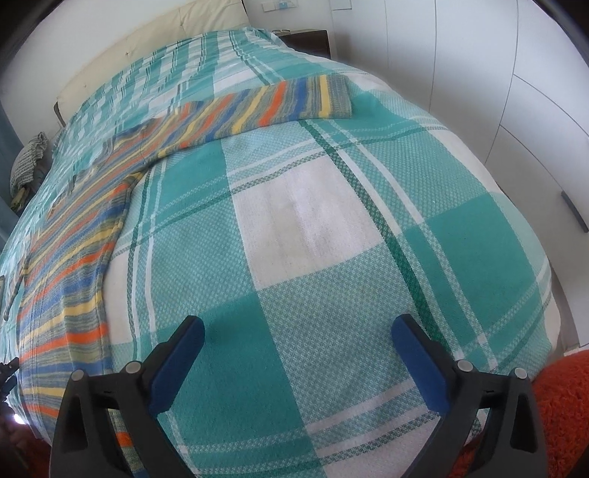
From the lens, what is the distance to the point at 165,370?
2.49 inches

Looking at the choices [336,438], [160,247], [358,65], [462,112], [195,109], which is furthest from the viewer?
[358,65]

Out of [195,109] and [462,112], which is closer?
[195,109]

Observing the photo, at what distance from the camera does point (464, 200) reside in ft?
0.405

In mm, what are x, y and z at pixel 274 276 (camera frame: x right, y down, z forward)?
(-11, 20, 121)

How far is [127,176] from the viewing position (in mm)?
223

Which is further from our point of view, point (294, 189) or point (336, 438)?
point (294, 189)

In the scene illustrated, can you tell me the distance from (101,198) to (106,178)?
2.33 inches

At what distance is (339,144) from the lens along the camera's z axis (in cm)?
16.8

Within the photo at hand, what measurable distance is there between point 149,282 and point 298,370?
115 millimetres

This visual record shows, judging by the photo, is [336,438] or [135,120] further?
[135,120]

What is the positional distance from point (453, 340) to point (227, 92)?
1.273 ft

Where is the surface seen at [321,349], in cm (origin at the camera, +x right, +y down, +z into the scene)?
(1.3, 5.2, 9.9)

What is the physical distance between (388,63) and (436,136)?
1271mm

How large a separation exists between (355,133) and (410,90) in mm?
1145

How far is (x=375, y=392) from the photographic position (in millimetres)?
84

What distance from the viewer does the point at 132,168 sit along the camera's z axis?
237mm

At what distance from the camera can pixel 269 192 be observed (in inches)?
6.06

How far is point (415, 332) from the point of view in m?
0.080

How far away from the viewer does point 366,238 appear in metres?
0.122

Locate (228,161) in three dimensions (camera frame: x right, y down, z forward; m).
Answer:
(-0.057, -0.068, 0.187)

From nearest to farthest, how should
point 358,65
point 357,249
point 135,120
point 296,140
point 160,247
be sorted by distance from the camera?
point 357,249, point 160,247, point 296,140, point 135,120, point 358,65

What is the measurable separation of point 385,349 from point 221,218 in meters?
0.127
